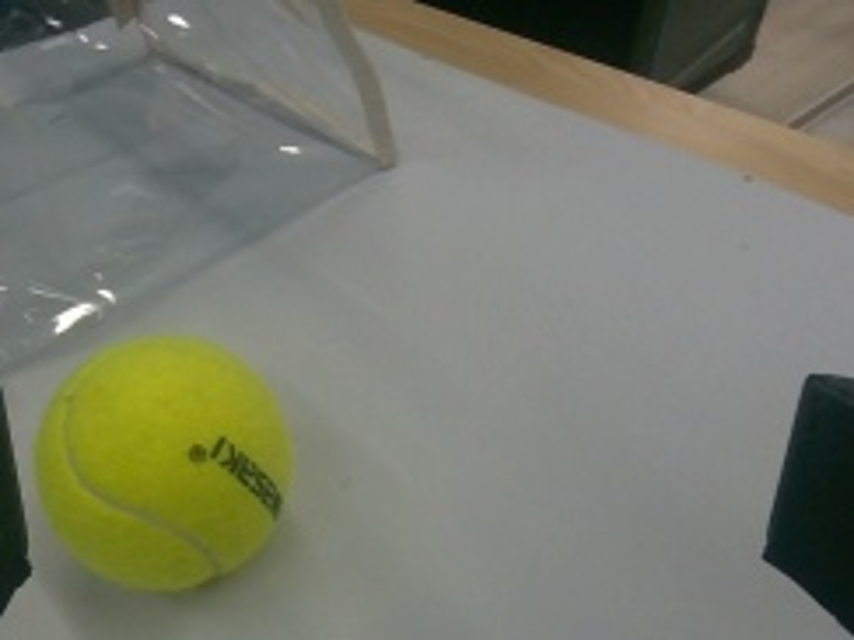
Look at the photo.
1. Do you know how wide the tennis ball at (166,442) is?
61 millimeters
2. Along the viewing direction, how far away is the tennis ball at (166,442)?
172 millimeters
